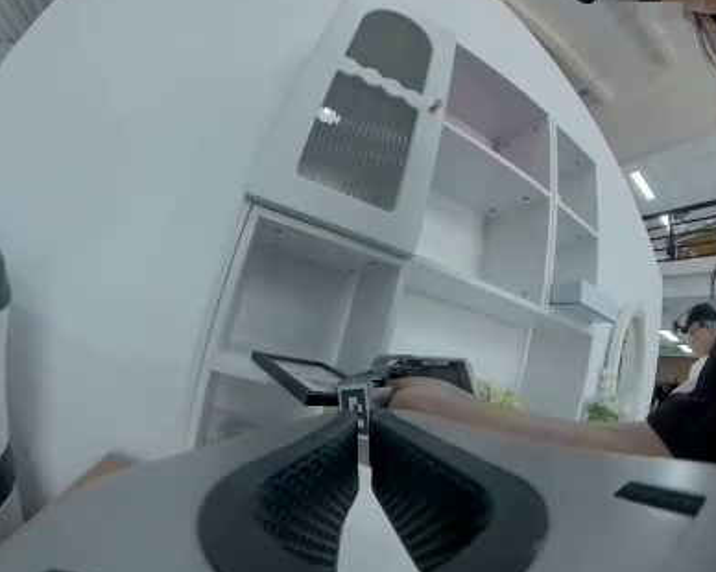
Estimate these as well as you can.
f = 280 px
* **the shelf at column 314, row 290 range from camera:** 69cm
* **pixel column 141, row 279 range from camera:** 56cm
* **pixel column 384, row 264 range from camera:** 51cm
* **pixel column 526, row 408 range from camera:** 86cm
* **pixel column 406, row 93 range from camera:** 50cm
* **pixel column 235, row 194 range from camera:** 64cm
